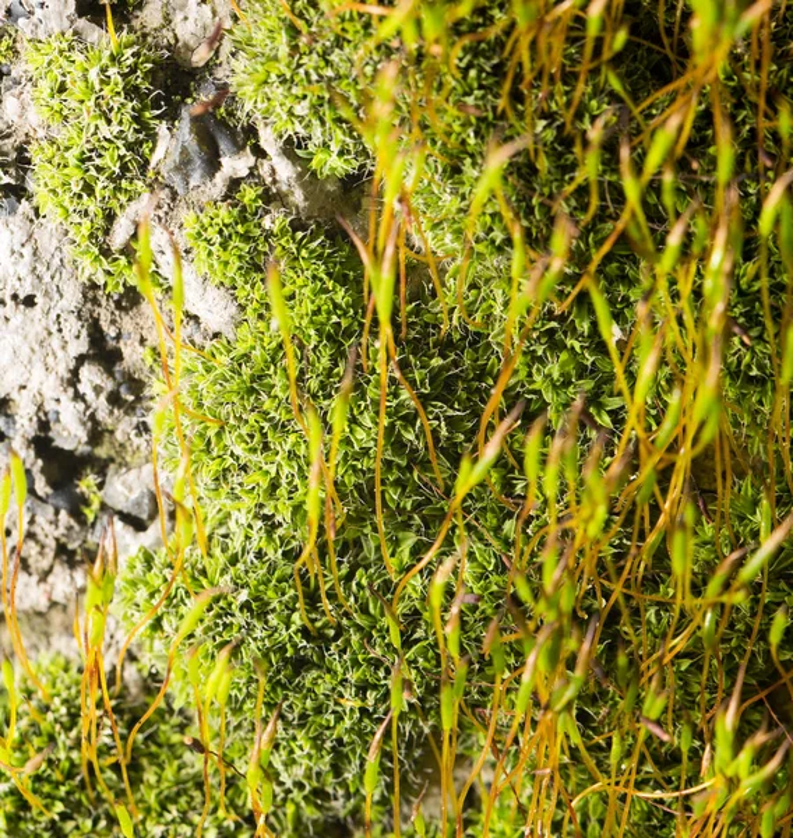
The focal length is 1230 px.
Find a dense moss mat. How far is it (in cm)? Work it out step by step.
Position in the image: (92, 143)
Edges: (90, 45), (95, 280)
Apparent span = sqrt((95 - 90)^2 + (280 - 45)^2) = 235 px
True span ≈ 1.1 cm
Depth = focal length * true span / apparent span = 1230 * 1.1 / 235 = 5.8 cm
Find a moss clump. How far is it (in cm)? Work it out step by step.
Position in the image: (275, 507)
Edges: (258, 194), (353, 814)
Apparent span = sqrt((353 - 258)^2 + (814 - 194)^2) = 627 px
True span ≈ 3.0 cm
Depth = focal length * true span / apparent span = 1230 * 3.0 / 627 = 5.9 cm
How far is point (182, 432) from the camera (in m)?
0.059
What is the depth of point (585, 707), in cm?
6.0
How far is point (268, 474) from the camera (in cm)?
5.9
